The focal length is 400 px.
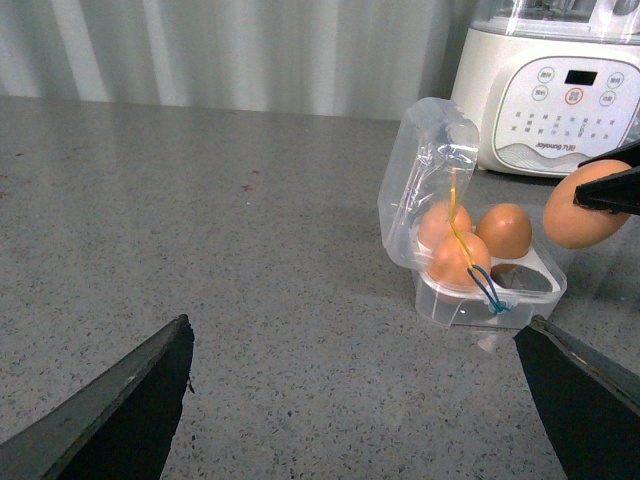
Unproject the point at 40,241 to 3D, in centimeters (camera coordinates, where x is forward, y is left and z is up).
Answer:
(34.9, 24.6, 0.4)

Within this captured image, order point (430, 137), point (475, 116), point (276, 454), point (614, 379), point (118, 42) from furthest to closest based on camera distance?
point (118, 42), point (475, 116), point (430, 137), point (276, 454), point (614, 379)

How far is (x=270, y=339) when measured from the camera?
26.1 centimetres

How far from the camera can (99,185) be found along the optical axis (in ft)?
1.474

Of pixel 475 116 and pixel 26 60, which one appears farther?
pixel 26 60

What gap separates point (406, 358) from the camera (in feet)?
0.827

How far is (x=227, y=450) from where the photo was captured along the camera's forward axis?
19.7cm

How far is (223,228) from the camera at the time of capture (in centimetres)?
38.1

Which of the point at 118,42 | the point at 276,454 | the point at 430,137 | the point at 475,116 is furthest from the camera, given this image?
the point at 118,42

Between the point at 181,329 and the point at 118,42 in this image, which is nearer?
the point at 181,329

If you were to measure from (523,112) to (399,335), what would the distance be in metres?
0.338

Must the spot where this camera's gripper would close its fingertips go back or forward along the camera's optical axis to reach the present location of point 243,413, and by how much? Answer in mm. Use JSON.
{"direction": "forward", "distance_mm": 113}

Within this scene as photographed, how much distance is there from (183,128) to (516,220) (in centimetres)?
54.5

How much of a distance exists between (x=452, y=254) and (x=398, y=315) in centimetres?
6.0

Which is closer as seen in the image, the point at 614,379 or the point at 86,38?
the point at 614,379

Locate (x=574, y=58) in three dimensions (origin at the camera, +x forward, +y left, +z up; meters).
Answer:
(0.422, -0.273, 0.201)

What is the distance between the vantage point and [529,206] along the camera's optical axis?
45.6 centimetres

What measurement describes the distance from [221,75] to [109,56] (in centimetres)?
20.9

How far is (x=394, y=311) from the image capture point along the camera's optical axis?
289 millimetres

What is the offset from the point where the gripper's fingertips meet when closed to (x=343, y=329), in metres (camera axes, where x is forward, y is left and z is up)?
(0.170, -0.007, -0.035)

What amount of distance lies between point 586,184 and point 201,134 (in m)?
0.541

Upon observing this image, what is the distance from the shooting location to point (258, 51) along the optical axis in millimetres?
705

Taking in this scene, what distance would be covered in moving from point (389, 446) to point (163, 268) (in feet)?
0.716

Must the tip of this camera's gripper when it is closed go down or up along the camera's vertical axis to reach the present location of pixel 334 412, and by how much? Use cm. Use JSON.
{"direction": "down", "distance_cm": 7.0}

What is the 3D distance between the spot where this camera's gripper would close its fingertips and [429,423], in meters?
0.144

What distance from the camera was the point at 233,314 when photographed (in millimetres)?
280

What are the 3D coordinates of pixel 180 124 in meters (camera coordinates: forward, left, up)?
(0.670, 0.234, 0.205)
